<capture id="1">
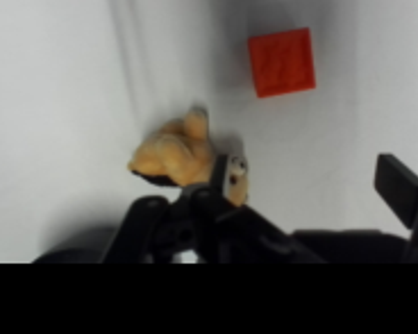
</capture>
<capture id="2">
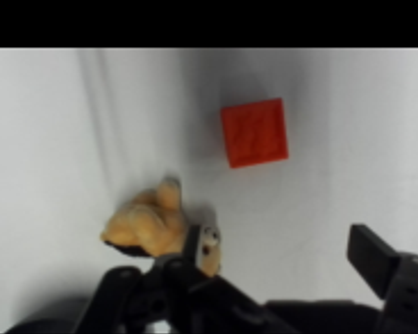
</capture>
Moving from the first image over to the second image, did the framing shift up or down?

Up.

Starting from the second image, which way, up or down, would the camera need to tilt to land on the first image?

Down.

